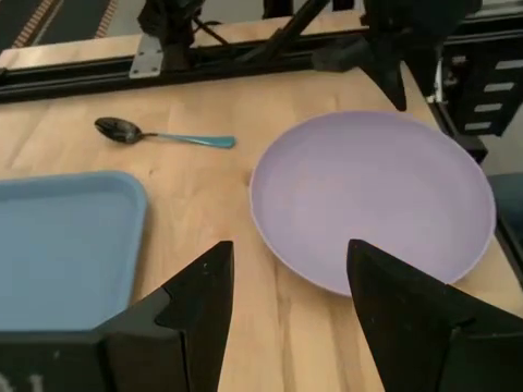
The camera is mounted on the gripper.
Q: How far sideways must you move the gripper to be aligned with the tray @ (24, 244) in millimeters? No need to be exact.
A: left 289 mm
Q: With 120 mm more along my pointing direction, would I still be short of the tray? Answer yes or no.
A: yes
